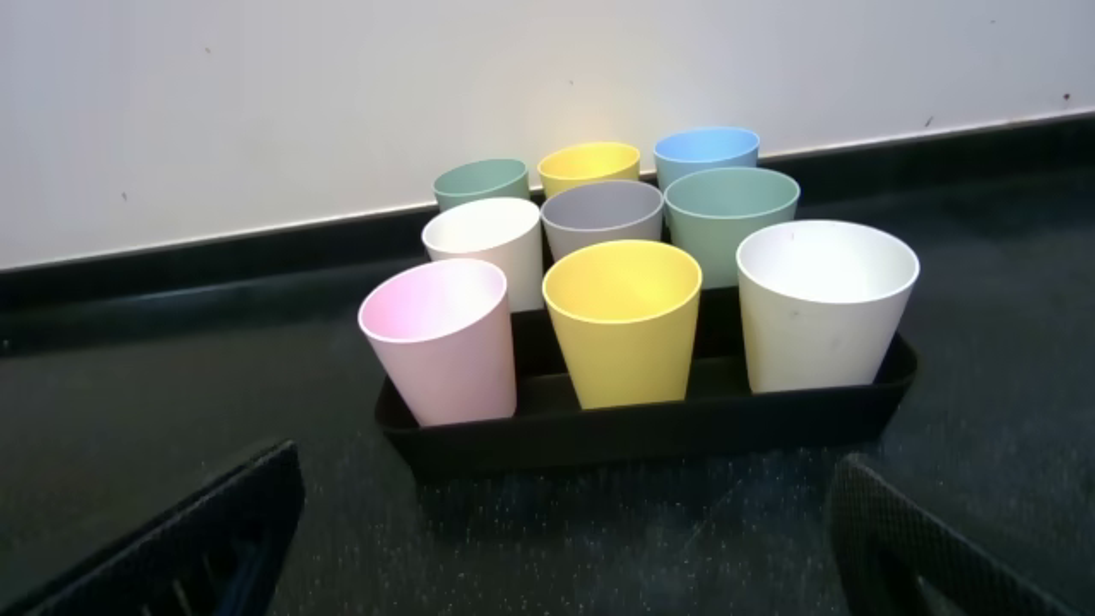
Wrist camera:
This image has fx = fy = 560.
Operator: Find the depth of the pink cup at (442, 339). Answer in cm. Leave out the unit.
Robot: 25.7
Operator: Edge to edge, how wide is the pink cup at (442, 339), in cm? Leave out the unit.
Robot: 7.0
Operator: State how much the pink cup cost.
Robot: Can't tell from the photo
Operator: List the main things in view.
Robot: Colored cups, black tray, dark countertop, white wall, gripper fingers
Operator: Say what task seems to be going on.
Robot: Possibly arranging or picking up cups in a tray
